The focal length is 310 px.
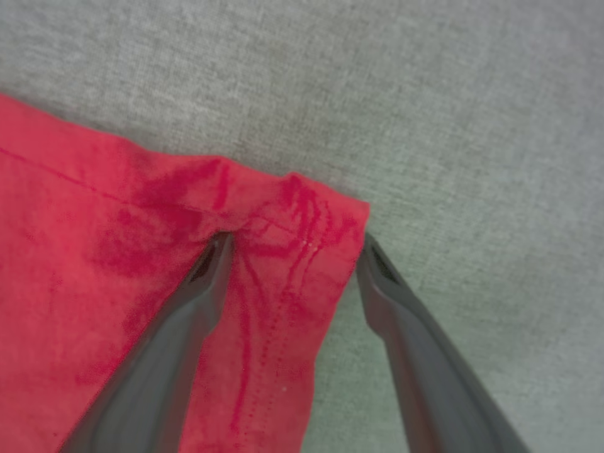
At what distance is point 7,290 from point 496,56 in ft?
0.525

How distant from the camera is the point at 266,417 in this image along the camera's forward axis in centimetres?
10.8

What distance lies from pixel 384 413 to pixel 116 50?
0.495 ft

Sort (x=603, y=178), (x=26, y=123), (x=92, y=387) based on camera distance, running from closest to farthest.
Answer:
(x=26, y=123)
(x=92, y=387)
(x=603, y=178)

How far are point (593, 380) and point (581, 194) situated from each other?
0.096 metres

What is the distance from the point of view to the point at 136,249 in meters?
0.085

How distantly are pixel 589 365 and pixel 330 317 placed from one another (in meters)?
0.132

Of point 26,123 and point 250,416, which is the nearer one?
point 26,123

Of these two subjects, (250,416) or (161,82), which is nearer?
(161,82)

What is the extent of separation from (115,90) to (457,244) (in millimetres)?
114

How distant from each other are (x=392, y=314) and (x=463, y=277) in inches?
1.96

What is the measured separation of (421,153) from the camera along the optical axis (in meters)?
0.097

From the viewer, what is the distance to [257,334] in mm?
100

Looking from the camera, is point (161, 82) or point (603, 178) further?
point (603, 178)

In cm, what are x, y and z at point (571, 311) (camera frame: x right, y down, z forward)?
(11.1, 3.5, 12.8)

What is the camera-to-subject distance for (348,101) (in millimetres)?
89

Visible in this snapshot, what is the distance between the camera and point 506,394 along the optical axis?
0.437ft

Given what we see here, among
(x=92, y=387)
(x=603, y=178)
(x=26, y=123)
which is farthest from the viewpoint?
(x=603, y=178)

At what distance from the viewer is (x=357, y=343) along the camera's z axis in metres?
0.110

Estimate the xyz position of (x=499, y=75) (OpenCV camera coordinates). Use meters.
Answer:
(0.061, -0.047, 0.096)

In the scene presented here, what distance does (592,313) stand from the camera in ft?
0.429

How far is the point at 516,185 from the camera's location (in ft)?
0.350

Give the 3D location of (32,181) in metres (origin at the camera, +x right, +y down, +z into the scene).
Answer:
(-0.070, -0.012, 0.075)
